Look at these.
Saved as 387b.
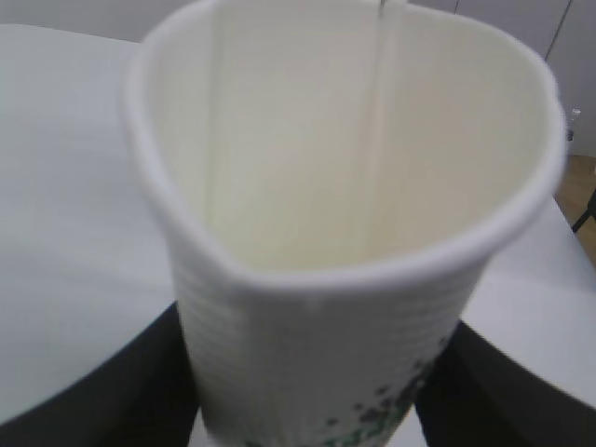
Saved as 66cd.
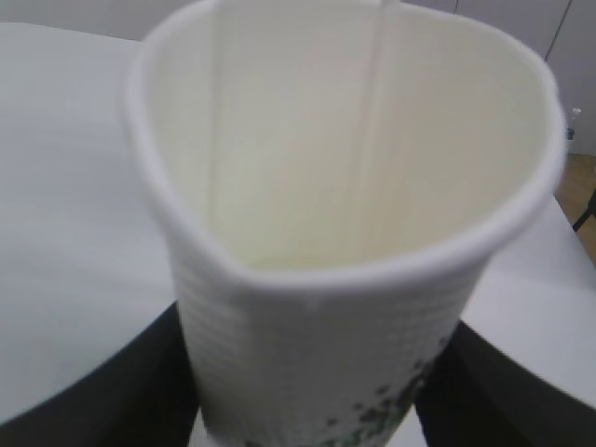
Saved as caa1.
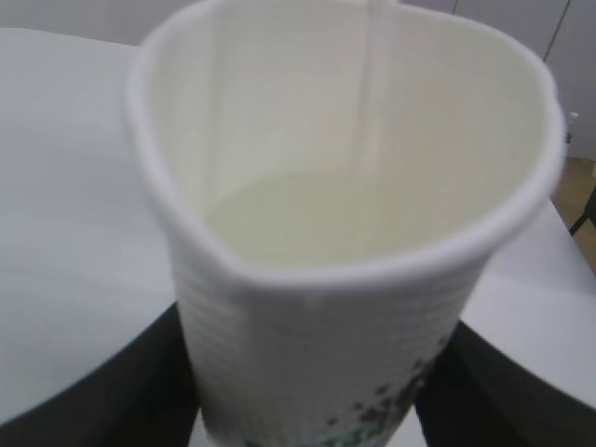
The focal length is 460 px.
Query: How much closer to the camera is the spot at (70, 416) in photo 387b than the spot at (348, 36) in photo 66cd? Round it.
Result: 4 cm
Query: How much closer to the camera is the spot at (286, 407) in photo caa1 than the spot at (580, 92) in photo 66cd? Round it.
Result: 124 cm
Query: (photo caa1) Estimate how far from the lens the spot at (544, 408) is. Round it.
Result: 7 cm
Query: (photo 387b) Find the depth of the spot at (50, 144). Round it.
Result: 34 cm
